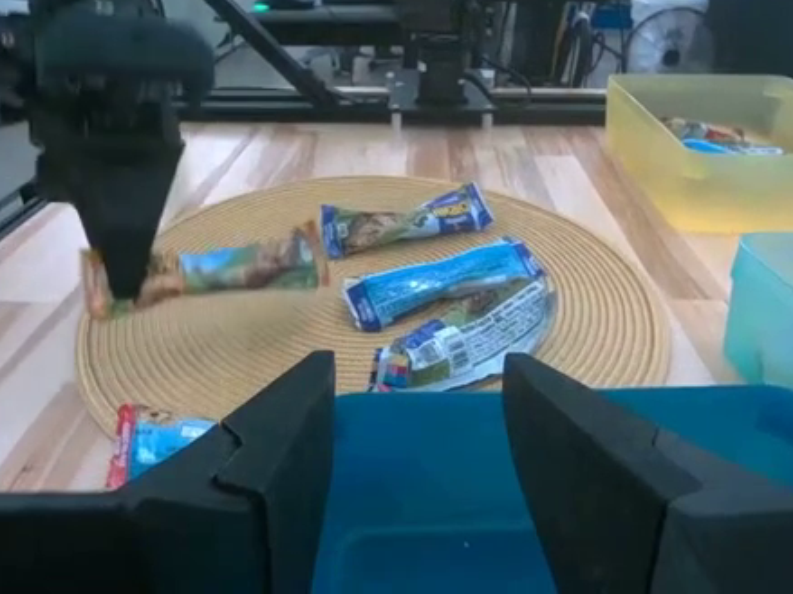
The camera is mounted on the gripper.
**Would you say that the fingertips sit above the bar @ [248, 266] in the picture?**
No.

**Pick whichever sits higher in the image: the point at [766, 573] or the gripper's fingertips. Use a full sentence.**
The gripper's fingertips are higher in the image.

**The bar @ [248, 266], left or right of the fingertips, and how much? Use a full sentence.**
Seen from the wrist camera, the bar @ [248, 266] is offset from the fingertips by 7.9 cm left.

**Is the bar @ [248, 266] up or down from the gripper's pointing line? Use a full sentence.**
In the gripper's own frame, pointing straight at the bar @ [248, 266] requires the gripper to move down.

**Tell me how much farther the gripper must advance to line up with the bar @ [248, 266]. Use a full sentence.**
The forward offset of the bar @ [248, 266] from the gripper's fingertips along the tool axis is 21.9 cm.

